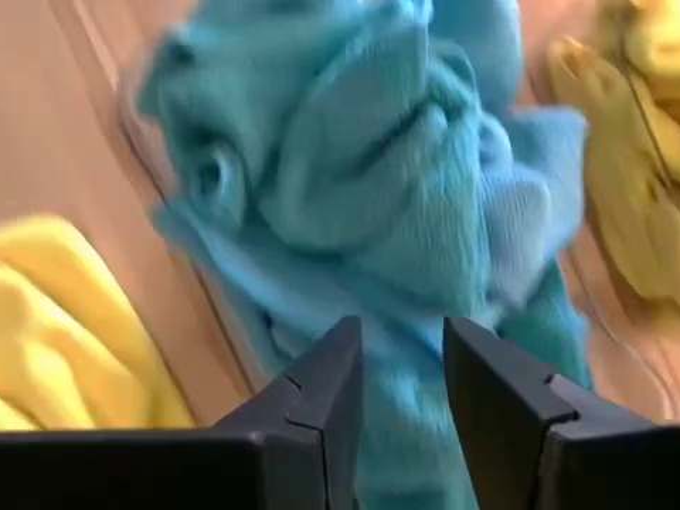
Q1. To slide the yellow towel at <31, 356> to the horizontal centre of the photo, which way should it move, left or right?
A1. right

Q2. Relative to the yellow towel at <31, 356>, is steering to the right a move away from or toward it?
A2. away from

